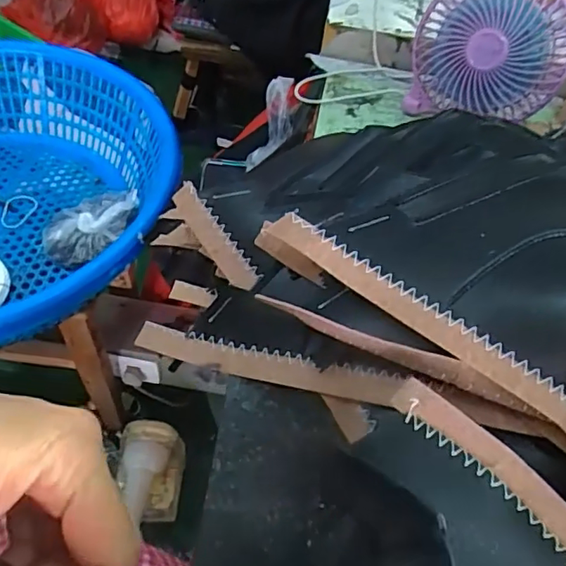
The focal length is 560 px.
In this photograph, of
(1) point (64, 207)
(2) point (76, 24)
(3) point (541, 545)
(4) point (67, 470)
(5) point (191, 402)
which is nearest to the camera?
(4) point (67, 470)

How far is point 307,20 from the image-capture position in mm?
1001

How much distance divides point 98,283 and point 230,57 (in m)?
0.695

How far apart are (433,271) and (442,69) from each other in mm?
306

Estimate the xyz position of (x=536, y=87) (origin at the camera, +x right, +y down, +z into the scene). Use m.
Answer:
(0.224, -0.173, 0.492)

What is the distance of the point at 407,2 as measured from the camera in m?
0.633

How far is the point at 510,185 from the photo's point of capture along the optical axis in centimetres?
28.1

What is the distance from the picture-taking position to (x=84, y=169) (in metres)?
0.856

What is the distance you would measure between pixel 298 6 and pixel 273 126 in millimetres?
541

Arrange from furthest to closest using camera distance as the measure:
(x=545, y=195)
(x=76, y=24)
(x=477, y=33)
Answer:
(x=76, y=24) > (x=477, y=33) > (x=545, y=195)

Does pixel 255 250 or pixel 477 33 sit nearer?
pixel 255 250

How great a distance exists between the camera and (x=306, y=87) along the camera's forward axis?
564 mm

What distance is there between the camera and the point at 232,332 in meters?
0.321

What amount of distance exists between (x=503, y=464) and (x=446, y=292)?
0.081 metres

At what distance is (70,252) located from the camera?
2.415 ft

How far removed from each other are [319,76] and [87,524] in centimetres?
50.1

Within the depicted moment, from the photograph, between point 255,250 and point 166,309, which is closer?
point 255,250

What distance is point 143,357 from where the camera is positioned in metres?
0.916

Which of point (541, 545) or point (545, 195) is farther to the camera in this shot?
point (545, 195)

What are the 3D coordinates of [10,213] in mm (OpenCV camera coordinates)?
(-387, -99, 786)

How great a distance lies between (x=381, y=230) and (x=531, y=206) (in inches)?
2.93

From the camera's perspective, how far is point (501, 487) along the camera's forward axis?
0.225 meters

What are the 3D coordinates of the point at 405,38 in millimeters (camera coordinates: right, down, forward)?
(129, -257, 583)
